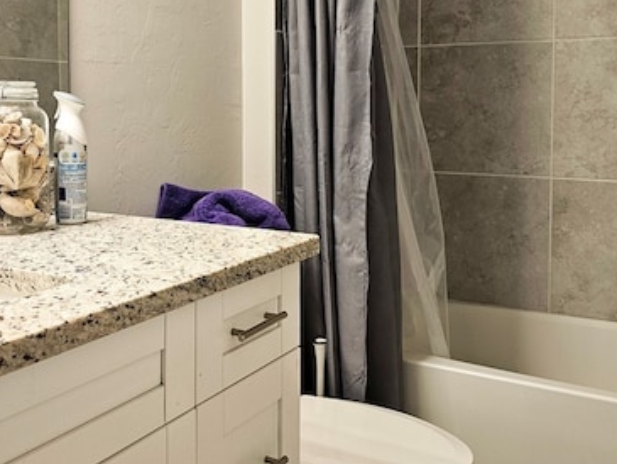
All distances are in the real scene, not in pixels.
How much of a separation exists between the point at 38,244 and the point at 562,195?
193 centimetres

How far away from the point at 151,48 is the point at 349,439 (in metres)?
0.97

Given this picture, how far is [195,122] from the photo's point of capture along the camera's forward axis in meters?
2.02

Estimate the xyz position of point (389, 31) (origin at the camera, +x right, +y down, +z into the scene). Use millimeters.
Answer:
(207, -515, 2173)

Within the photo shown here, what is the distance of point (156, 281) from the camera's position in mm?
1002

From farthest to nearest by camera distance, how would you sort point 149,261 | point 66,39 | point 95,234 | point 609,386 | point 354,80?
point 609,386, point 354,80, point 66,39, point 95,234, point 149,261

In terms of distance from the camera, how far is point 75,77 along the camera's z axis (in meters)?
1.71

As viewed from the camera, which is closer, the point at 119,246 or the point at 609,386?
the point at 119,246

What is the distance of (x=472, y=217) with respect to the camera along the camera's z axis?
2.89 metres

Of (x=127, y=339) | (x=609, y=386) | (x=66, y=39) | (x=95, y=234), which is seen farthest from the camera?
(x=609, y=386)

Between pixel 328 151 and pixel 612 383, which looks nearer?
pixel 328 151

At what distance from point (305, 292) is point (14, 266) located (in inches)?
44.1

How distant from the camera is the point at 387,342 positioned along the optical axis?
2.15m

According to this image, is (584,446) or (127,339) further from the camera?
(584,446)

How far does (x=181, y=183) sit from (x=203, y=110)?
196mm

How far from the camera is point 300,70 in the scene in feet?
6.76

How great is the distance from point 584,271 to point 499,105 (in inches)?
23.6

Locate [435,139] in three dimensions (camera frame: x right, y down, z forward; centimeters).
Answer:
(44, -32, 293)

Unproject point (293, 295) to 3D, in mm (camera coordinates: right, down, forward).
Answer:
(-24, 99, 1303)

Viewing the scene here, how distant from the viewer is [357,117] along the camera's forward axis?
6.70 feet

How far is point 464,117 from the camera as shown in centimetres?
287

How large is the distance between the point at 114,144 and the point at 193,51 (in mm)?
356

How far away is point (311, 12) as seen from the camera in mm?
2060
